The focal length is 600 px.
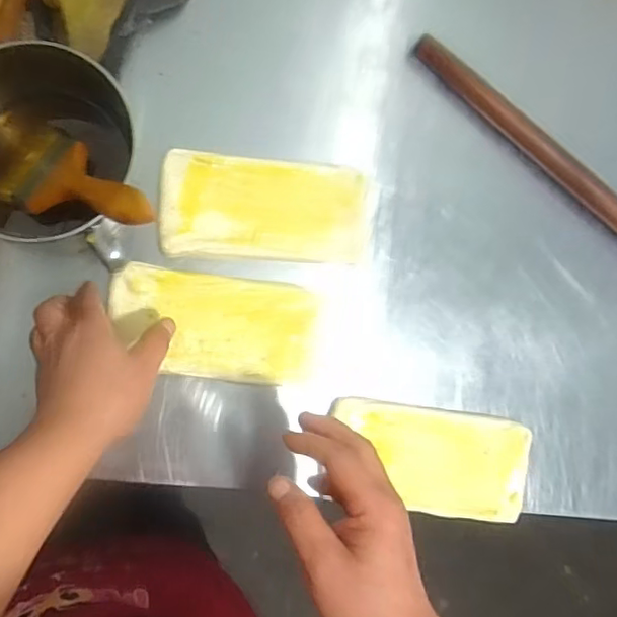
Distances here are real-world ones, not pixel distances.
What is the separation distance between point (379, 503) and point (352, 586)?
0.049 meters

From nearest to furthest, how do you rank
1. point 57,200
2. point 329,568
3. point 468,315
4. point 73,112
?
point 329,568
point 57,200
point 73,112
point 468,315

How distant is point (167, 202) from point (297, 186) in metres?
0.114

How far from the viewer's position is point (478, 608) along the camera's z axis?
143.5 centimetres

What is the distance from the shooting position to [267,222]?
1.715 feet

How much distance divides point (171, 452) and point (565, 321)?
1.277ft

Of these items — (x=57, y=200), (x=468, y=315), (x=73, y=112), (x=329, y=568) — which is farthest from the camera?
(x=468, y=315)

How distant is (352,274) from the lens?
0.559 m

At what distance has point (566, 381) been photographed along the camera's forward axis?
2.031 ft

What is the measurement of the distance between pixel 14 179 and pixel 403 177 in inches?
13.26

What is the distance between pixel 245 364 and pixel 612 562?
1403 millimetres

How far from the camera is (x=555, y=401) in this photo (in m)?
0.613

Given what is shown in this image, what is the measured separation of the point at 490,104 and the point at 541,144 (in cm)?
6.0

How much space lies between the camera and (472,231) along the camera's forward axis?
57.9 cm

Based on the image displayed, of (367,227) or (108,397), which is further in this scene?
(367,227)

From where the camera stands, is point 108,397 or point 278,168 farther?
point 278,168

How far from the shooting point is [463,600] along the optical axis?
55.86 inches

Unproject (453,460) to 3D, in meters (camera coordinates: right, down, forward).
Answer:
(0.120, 0.132, 0.556)

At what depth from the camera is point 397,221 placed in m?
0.563

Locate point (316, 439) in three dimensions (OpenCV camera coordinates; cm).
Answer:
(0.2, 8.3, 39.4)

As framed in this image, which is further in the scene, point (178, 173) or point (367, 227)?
point (367, 227)

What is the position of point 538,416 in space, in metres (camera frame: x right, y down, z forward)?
(0.206, 0.099, 0.605)

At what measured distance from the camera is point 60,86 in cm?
49.8
